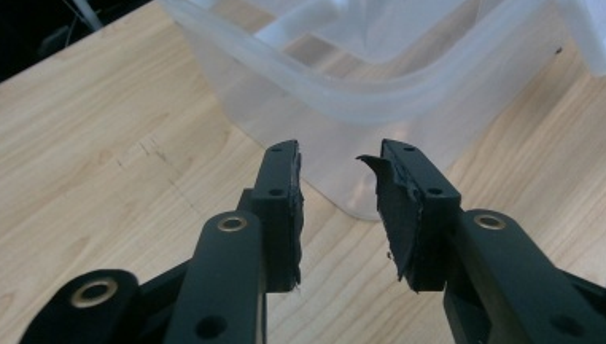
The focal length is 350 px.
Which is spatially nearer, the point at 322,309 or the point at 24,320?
the point at 322,309

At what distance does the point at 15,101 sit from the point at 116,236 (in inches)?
8.46

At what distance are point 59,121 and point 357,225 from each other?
0.275m

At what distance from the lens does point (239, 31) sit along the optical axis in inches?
6.09

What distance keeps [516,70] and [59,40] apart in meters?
2.042

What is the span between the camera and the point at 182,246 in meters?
0.214

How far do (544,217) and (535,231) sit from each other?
0.037ft

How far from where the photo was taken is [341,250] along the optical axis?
19.4 cm

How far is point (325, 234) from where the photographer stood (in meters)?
0.201

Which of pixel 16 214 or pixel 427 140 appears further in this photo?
pixel 16 214

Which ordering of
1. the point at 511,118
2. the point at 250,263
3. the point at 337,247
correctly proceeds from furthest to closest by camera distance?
the point at 511,118 → the point at 337,247 → the point at 250,263

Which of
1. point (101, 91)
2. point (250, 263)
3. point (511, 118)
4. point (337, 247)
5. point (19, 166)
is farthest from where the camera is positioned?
point (101, 91)

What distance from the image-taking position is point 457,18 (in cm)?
29.3

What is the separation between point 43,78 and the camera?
35.0 cm

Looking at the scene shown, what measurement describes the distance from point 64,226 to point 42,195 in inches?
1.64

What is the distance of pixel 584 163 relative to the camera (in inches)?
7.75

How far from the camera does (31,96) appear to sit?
33.6 centimetres

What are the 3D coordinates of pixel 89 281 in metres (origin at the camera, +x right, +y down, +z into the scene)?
(-0.038, 0.019, 0.062)

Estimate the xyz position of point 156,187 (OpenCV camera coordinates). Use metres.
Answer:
(-0.102, 0.011, 0.245)

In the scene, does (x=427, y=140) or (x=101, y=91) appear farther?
(x=101, y=91)

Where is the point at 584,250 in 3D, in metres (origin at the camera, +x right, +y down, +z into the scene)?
(0.145, 0.041, 0.170)

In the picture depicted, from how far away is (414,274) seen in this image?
8.5 cm

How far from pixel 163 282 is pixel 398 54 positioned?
0.864 ft
